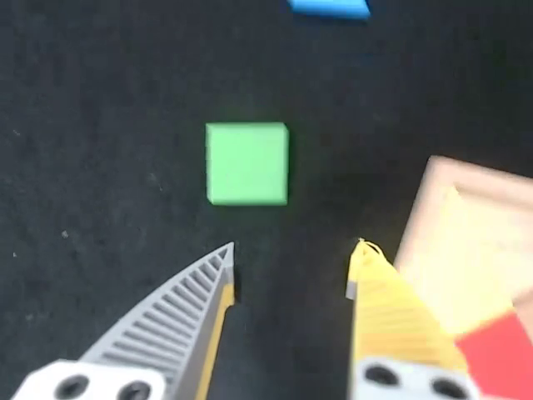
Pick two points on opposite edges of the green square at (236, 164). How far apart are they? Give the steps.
Actual size ≈ 3.7 cm
Endpoints: (206, 164), (288, 164)
Size in pixels = 288 - 206 = 82 px
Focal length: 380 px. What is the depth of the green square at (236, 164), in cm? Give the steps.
Depth = focal length × actual size / size in pixels = 380 × 3.7 / 82 = 17.1 cm
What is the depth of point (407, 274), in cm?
18.1
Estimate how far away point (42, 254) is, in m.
0.19
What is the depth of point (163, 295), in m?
0.10
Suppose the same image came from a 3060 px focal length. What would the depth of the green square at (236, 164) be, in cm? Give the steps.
Depth = focal length × actual size / size in pixels = 3060 × 3.7 / 82 = 138.1 cm
